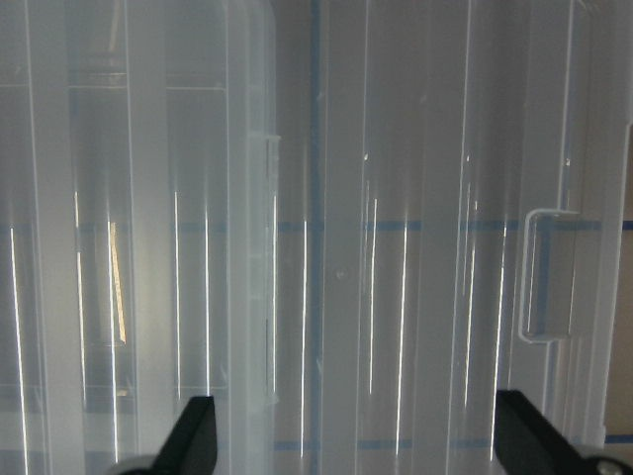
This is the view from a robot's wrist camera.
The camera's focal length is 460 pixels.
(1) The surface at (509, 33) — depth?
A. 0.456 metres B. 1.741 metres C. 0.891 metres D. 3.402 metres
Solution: A. 0.456 metres
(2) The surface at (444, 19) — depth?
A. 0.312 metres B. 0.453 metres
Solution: B. 0.453 metres
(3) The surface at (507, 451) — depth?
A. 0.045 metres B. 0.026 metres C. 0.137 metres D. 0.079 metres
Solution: C. 0.137 metres
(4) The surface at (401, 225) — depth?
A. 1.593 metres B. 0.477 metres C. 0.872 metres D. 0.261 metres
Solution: B. 0.477 metres
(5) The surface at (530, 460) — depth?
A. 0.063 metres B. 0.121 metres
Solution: B. 0.121 metres
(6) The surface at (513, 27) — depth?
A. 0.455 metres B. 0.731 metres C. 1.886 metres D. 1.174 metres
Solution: A. 0.455 metres
